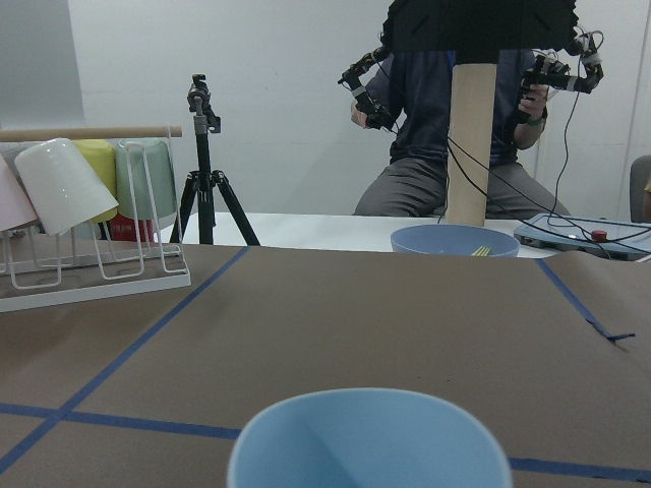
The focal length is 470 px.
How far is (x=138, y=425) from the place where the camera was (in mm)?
304

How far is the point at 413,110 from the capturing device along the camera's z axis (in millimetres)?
1624

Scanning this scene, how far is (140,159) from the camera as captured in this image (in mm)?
523

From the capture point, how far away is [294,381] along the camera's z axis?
0.352 m

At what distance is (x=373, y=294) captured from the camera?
0.514 metres

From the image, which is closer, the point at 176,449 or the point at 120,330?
the point at 176,449

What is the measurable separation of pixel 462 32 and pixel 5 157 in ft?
3.198

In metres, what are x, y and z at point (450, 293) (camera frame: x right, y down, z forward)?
(0.135, 0.051, 0.516)

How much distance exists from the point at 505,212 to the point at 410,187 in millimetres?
292

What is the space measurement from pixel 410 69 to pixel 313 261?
120.3 centimetres

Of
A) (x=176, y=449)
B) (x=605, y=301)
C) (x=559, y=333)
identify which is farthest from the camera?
(x=605, y=301)

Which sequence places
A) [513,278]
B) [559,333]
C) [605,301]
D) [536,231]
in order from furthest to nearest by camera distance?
1. [536,231]
2. [513,278]
3. [605,301]
4. [559,333]

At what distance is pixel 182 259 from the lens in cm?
58.9

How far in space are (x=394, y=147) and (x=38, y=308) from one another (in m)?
1.386

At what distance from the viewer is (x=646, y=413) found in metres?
0.312

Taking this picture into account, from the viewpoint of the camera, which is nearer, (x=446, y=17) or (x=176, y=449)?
(x=176, y=449)

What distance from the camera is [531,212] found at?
134.0cm

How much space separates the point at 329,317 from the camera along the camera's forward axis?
18.04 inches

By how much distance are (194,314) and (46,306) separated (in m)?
0.160

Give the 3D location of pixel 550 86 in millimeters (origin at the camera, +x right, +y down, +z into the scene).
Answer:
(600, -427, 1262)

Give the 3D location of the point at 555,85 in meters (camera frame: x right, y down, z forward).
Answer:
(0.591, -0.414, 1.215)

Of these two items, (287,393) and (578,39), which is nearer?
(287,393)

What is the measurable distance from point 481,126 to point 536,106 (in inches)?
11.79
